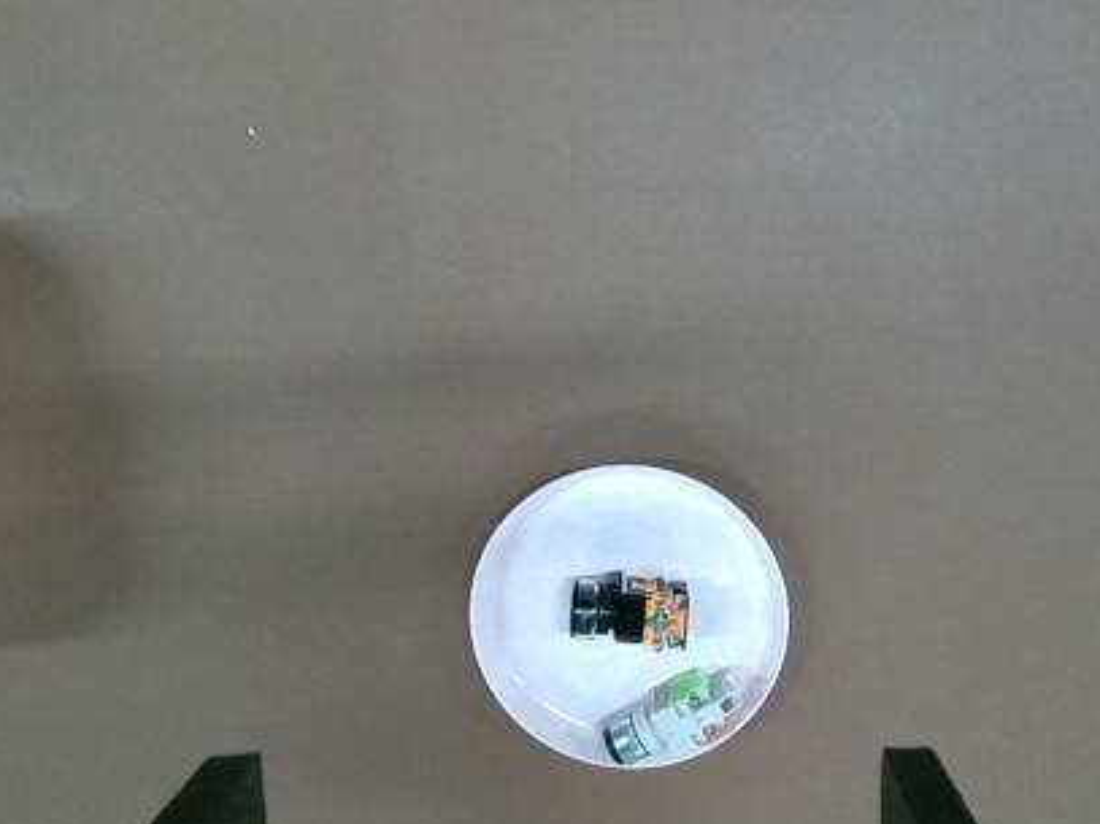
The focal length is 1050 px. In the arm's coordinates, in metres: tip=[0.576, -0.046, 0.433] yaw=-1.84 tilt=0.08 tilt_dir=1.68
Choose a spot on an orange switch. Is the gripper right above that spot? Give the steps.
Orange switch: at (636, 609)
Spot straight below the gripper: (672, 383)
Error right in the picture ≈ -0.020 m
Error up in the picture ≈ -0.124 m
Picture right, in the arm's axes = (cos(yaw), sin(yaw)) = (cos(-1.84), sin(-1.84)) = (-0.266, -0.964)
Picture up, in the arm's axes = (-sin(yaw), cos(yaw)) = (0.964, -0.266)
Move = error right × picture right + error up × picture up = -0.020 × (-0.266, -0.964) + (-0.124) × (0.964, -0.266) = (-0.114, 0.052) m
New position = tip + move = (0.576, -0.046) + (-0.114, 0.052) = (0.462, 0.006) m
Distance to move = √((-0.114)² + 0.052²) = 0.125 m
Lined up (within 0.02 m)? 0.125 ≥ 0.02, so no
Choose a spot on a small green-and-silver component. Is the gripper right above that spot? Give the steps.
Small green-and-silver component: at (671, 717)
Spot straight below the gripper: (672, 383)
Error right in the picture ≈ 0.000 m
Error up in the picture ≈ -0.187 m
Picture right, in the arm's axes = (cos(yaw), sin(yaw)) = (cos(-1.84), sin(-1.84)) = (-0.266, -0.964)
Picture up, in the arm's axes = (-sin(yaw), cos(yaw)) = (0.964, -0.266)
Move = error right × picture right + error up × picture up = 0.000 × (-0.266, -0.964) + (-0.187) × (0.964, -0.266) = (-0.180, 0.050) m
New position = tip + move = (0.576, -0.046) + (-0.180, 0.050) = (0.396, 0.004) m
Distance to move = √((-0.180)² + 0.050²) = 0.187 m
Lined up (within 0.02 m)? 0.187 ≥ 0.02, so no
